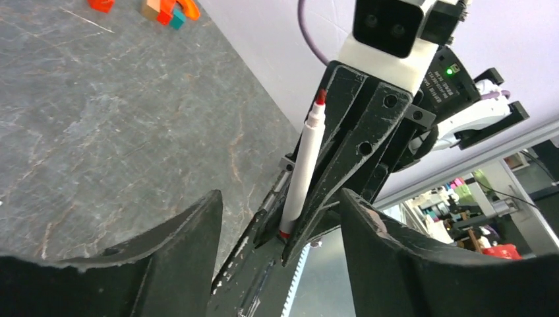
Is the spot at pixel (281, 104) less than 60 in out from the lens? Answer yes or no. Yes.
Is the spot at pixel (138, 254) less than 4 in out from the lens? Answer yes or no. Yes.
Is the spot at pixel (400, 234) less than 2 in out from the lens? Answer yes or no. No.
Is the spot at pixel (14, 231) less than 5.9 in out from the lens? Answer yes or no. No.
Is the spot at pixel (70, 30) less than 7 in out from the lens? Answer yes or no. No.
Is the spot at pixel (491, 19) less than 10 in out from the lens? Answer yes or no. No.
